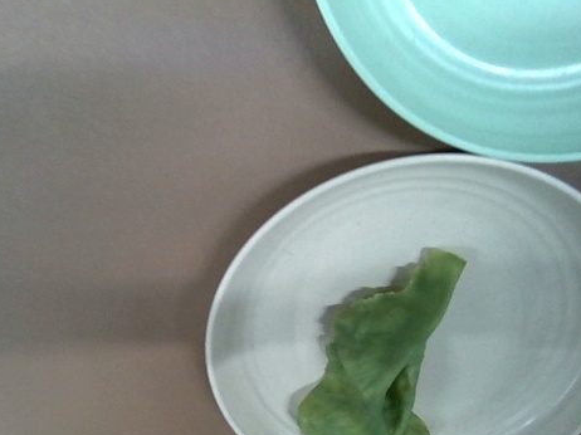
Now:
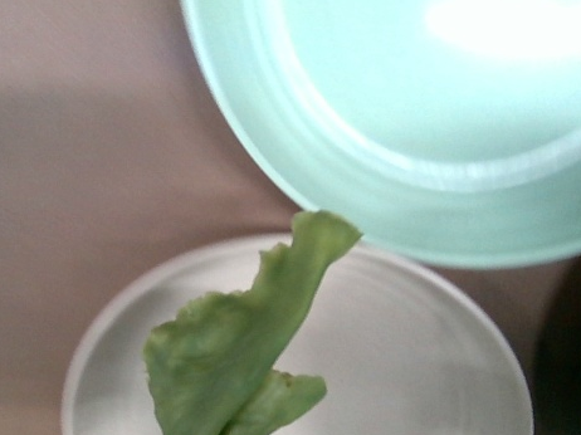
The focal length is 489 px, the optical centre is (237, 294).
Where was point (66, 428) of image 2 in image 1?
[210, 361]
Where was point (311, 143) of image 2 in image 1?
[417, 69]
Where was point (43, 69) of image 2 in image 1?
[158, 41]
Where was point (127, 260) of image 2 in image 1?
[246, 206]
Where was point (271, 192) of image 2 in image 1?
[374, 123]
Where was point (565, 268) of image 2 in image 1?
out of view
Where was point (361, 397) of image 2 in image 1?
[470, 301]
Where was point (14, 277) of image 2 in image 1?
[144, 236]
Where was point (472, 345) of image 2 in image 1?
[577, 235]
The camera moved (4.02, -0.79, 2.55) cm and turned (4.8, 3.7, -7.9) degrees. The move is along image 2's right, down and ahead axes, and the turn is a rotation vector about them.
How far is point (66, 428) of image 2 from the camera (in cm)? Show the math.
Same point in image 1: (210, 361)
Lens distortion: small
Corrected for the turn = (210, 361) rotated by (-4.8, -3.7, 7.9) degrees = (166, 397)
Parallax in x = 166 - 66 = 100 px
Pixels from centre = 166 - 237 = -71 px
Depth = (focal length * move right - pixels from centre * move ahead) / parallax = (489 * 4.02 - (-71) * 2.55) / 100 = (1965.78 - (-181.05)) / 100 = 2146.83 / 100 = 21.5 cm
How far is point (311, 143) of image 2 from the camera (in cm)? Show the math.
Same point in image 1: (417, 69)
Lens distortion: small
Corrected for the turn = (417, 69) rotated by (-4.8, -3.7, 7.9) degrees = (402, 144)
Parallax in x = 402 - 311 = 91 px
Pixels from centre = 402 - 237 = 165 px
Depth = (focal length * move right - pixels from centre * move ahead) / parallax = (489 * 4.02 - 165 * 2.55) / 91 = (1965.78 - 420.75) / 91 = 1545.03 / 91 = 17.0 cm
